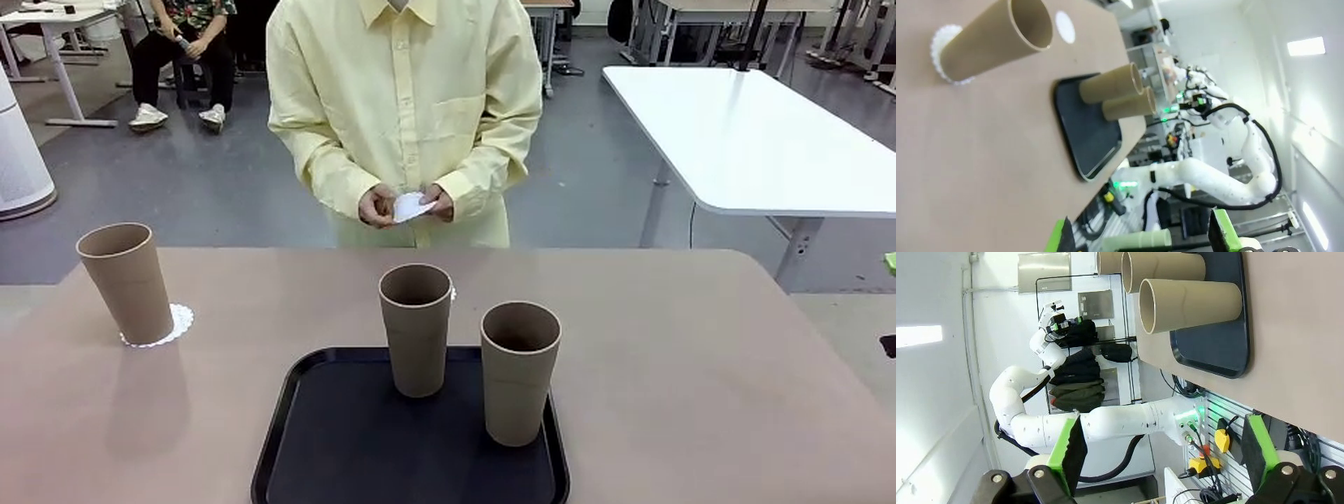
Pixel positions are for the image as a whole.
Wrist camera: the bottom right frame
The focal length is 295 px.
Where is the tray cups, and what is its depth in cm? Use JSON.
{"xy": [1190, 306], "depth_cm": 44.0}
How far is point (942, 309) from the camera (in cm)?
264.7
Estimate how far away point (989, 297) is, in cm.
364.7
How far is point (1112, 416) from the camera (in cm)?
94.0
